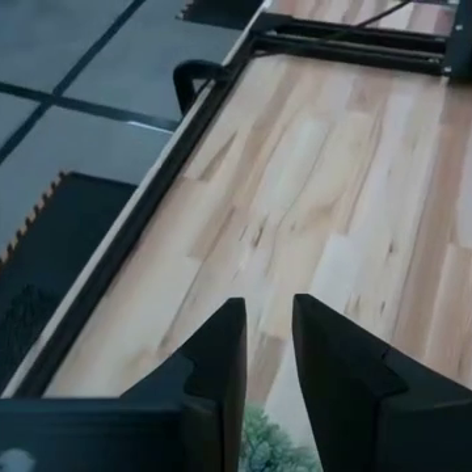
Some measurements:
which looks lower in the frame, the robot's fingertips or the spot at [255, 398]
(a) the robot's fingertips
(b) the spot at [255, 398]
(b)
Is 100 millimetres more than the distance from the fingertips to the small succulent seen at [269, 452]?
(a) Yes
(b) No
(b)
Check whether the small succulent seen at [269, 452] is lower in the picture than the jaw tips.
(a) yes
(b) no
(a)
